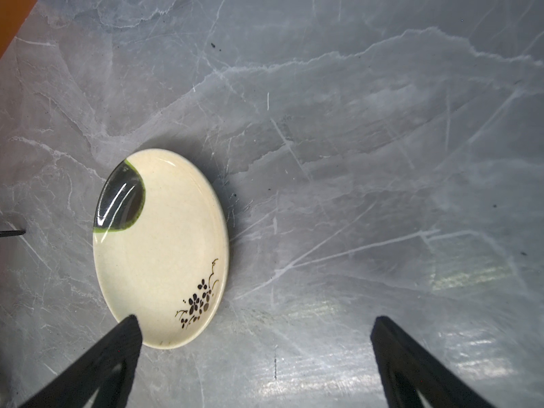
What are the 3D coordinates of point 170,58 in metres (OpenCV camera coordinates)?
(-0.091, -0.122, 0.197)

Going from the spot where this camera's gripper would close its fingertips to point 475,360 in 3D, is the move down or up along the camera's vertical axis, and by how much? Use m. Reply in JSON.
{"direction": "down", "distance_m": 0.027}

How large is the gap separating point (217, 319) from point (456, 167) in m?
0.18

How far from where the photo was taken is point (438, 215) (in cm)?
12.9

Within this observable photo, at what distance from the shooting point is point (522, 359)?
0.389ft

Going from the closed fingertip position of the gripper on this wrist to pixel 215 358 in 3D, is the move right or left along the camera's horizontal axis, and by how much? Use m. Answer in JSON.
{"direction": "left", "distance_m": 0.040}

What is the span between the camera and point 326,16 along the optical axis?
14.8 centimetres

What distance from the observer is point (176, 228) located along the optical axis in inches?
7.63

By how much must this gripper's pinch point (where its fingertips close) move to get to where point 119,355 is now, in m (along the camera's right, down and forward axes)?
(-0.047, 0.002, -0.018)

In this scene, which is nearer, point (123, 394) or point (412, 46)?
point (123, 394)

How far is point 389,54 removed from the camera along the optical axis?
0.445 ft

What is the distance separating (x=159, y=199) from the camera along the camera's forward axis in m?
0.20

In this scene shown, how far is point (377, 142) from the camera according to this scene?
0.14 metres

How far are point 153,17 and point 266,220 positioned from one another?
209mm

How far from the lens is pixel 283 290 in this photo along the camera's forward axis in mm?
162

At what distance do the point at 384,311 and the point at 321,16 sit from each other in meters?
0.18

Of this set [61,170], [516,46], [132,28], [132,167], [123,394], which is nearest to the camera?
[123,394]

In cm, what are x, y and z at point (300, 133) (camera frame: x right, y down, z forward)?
(1.9, -4.5, 15.6)

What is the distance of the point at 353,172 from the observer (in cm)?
14.4

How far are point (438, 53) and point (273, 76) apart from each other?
0.10 m

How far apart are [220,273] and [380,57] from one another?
167mm

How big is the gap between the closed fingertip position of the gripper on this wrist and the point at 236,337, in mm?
96

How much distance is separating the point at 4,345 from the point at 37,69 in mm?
377

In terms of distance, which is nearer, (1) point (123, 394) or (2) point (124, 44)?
(1) point (123, 394)

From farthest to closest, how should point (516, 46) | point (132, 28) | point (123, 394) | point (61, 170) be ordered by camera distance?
1. point (61, 170)
2. point (132, 28)
3. point (516, 46)
4. point (123, 394)

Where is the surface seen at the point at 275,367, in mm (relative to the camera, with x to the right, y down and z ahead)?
(2, 108, 165)

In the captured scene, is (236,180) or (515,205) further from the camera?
(236,180)
